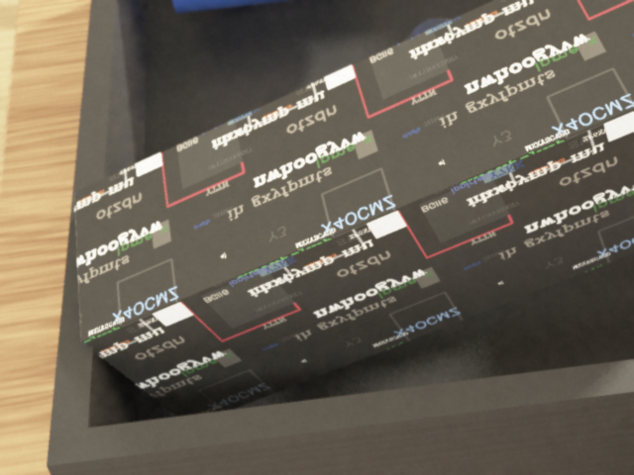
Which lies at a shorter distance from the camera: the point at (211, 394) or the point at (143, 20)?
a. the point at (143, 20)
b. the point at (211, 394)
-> b
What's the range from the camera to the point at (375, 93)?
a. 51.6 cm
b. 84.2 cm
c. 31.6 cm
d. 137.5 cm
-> c
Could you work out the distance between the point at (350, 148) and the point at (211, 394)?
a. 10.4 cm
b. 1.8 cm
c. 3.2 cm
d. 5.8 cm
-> a
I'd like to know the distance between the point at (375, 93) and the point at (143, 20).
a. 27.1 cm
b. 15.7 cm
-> a
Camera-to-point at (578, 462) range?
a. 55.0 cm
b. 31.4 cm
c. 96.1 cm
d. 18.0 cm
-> b
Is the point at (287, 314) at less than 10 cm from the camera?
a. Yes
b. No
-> b
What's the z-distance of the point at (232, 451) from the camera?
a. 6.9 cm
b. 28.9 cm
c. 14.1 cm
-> b
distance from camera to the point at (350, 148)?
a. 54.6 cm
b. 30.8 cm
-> b
